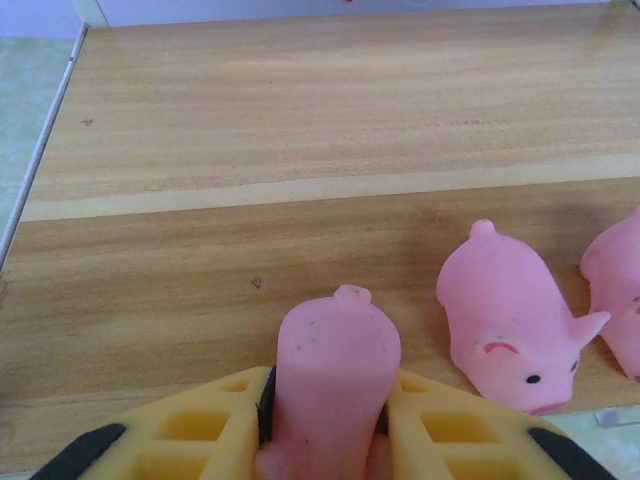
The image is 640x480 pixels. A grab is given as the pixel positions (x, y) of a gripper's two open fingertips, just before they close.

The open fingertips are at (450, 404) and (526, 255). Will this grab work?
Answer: Yes

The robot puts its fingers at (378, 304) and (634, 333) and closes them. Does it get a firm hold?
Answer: No

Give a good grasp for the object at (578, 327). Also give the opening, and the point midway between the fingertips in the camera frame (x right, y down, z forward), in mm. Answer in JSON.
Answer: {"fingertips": [[430, 237], [592, 427]], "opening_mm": 65, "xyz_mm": [52, 23, 113]}

